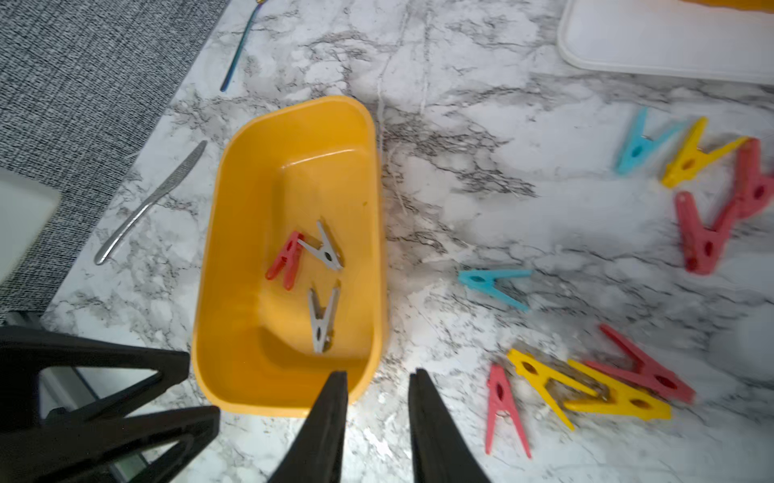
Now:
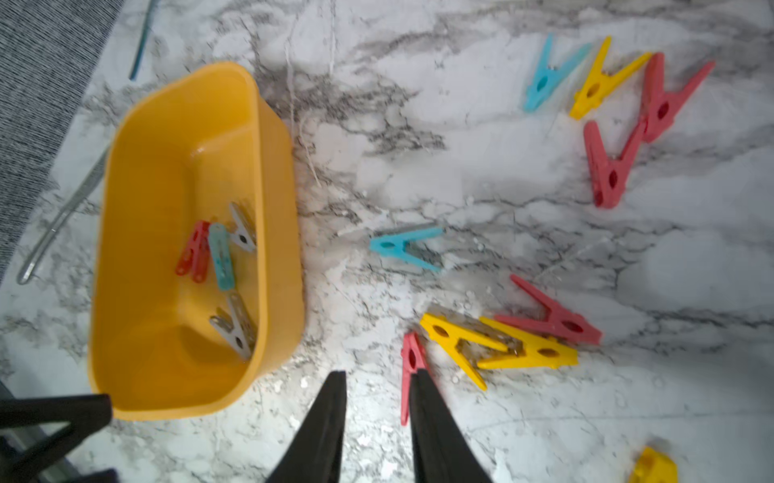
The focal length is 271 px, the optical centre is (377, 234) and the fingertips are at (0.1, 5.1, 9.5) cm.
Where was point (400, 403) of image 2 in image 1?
[482, 432]
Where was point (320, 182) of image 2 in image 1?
[407, 210]
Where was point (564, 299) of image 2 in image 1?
[653, 354]
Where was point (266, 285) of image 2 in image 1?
[380, 297]
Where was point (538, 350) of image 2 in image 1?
[630, 400]
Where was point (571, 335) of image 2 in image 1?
[664, 390]
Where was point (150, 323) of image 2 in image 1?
[237, 320]
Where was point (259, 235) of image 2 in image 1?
[375, 252]
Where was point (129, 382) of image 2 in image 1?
[219, 372]
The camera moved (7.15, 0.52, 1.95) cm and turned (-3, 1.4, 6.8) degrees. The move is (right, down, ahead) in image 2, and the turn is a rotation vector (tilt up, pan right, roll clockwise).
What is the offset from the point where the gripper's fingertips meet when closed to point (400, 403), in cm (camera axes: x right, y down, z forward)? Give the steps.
Same point in image 1: (482, 432)
Lens distortion: small
Without the rotation = (482, 432) rotated by (3, -1.4, -6.8) degrees = (492, 397)
Shift in x = 492 − 400 = 92 px
Pixels from centre = 492 − 377 = 115 px
Depth = (focal length × move right − pixels from centre × move ahead) / shift = (271 × 7.15 − 115 × 1.95) / 92 = (1937.65 − 224.25) / 92 = 1713.4 / 92 = 18.6 cm
Right of the camera ≈ 1.7 cm
Down from the camera ≈ 10.8 cm
Offset = (right, down, depth) − fingertips = (1.7, 10.8, 18.6) − (0.1, 5.1, 9.5) = (1.6, 5.7, 9.1) cm
Between the fingers? no
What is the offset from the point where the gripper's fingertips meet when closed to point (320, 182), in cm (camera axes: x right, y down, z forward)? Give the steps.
Same point in image 1: (407, 210)
Lens distortion: small
Without the rotation = (407, 210) rotated by (3, -1.4, -6.8) degrees = (397, 193)
Shift in x = 397 − 320 = 77 px
Pixels from centre = 397 − 377 = 20 px
Depth = (focal length × move right − pixels from centre × move ahead) / shift = (271 × 7.15 − 20 × 1.95) / 77 = (1937.65 − 39) / 77 = 1898.65 / 77 = 24.7 cm
Right of the camera ≈ -5.1 cm
Down from the camera ≈ -4.5 cm
Offset = (right, down, depth) − fingertips = (-5.1, -4.5, 24.7) − (0.1, 5.1, 9.5) = (-5.2, -9.6, 15.2) cm
Between the fingers? no
